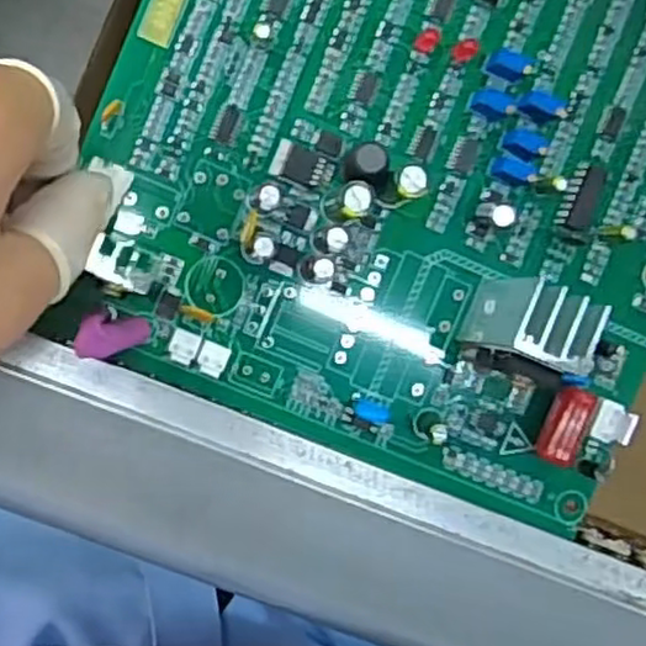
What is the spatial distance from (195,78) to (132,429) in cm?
9.9

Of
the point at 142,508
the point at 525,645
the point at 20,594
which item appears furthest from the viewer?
the point at 20,594

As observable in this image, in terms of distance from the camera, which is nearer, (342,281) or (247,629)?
(342,281)

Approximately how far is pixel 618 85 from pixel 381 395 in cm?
11.4

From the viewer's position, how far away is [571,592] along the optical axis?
0.25 meters

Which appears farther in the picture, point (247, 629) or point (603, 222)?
point (247, 629)

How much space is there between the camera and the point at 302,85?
235 mm

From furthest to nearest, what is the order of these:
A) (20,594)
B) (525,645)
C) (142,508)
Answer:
1. (20,594)
2. (525,645)
3. (142,508)

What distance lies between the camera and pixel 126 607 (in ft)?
1.04

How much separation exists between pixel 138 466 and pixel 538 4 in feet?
0.57

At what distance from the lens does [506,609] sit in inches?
9.64

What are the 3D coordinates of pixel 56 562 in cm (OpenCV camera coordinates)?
(-10.6, 9.5, 31.9)

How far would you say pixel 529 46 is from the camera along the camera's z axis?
0.809 feet

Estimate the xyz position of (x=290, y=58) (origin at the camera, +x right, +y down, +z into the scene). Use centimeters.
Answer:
(-1.0, -7.5, 23.3)

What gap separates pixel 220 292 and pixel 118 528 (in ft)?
0.23

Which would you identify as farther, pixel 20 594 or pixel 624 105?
pixel 20 594

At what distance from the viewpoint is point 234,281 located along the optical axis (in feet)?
0.77

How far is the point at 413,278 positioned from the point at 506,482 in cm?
6.7

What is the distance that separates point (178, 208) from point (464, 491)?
11.8 centimetres

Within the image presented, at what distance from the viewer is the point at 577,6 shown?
24.8 centimetres

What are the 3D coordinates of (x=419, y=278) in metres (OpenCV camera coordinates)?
(0.027, -0.013, 0.246)

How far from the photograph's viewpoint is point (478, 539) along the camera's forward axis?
244 millimetres

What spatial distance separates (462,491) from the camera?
0.827 ft
